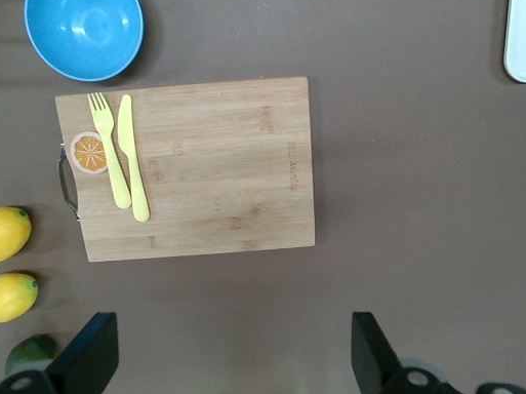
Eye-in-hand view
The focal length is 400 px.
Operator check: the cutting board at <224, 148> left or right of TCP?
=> left
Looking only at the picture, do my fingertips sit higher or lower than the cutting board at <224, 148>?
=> lower
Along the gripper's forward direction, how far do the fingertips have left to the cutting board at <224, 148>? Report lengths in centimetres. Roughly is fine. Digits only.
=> 38
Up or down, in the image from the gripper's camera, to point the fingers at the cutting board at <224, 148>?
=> up
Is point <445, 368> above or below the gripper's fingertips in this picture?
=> below
